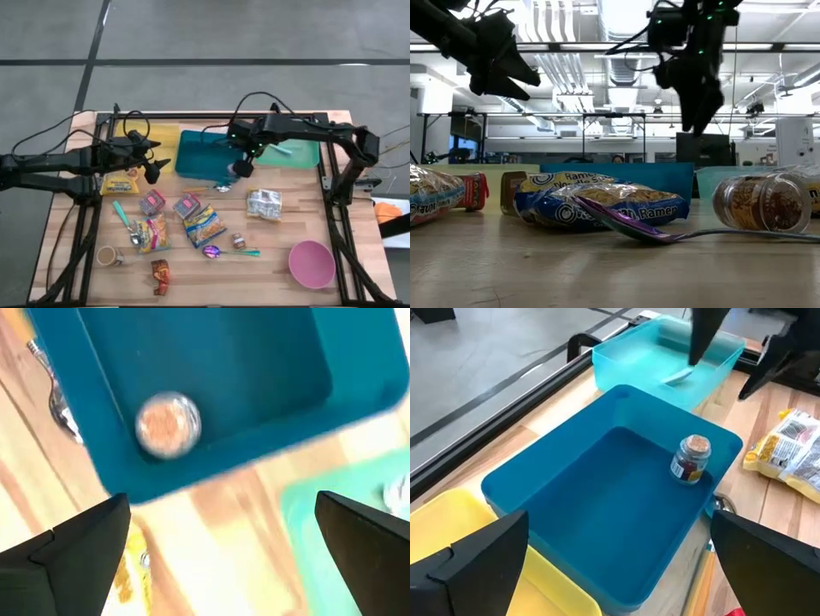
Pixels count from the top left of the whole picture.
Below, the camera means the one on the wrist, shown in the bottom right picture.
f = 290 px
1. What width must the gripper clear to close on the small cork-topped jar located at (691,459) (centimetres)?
Roughly 3.9 cm.
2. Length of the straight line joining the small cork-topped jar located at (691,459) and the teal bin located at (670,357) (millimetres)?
Roughly 354 mm in a straight line.
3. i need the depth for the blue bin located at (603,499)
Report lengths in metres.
Approximately 0.356 m.
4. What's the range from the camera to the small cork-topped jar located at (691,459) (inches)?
About 13.7 in from the camera.
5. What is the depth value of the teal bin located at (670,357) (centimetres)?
Somewhere near 61.4 cm.
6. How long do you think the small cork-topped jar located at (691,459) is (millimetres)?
It's 66 mm long.
